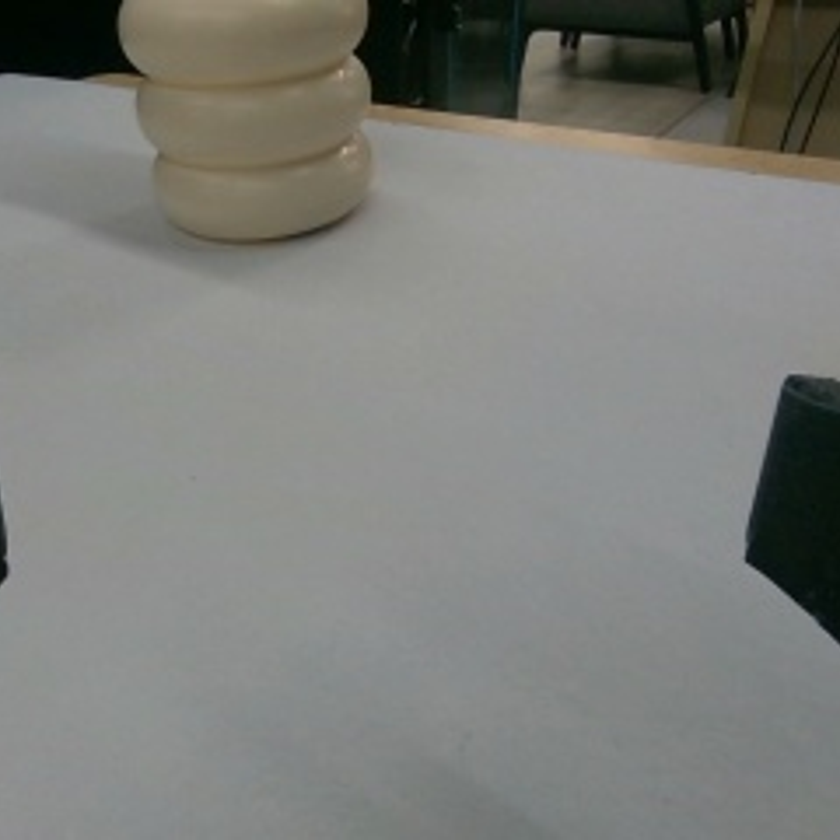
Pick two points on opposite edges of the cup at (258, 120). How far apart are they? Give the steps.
Actual size ≈ 9.4 cm
Endpoints: (138, 120), (362, 120)
Size in the image = 362 − 138 = 224 px
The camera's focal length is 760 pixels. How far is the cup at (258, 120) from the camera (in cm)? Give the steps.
Distance = focal length × actual size / size in the image = 760 × 9.4 / 224 = 31.9 cm
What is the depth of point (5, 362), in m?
0.268
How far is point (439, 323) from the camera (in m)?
0.267
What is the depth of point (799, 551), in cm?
8.4
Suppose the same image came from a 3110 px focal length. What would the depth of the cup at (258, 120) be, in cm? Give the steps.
Distance = focal length × actual size / size in the image = 3110 × 9.4 / 224 = 130.5 cm
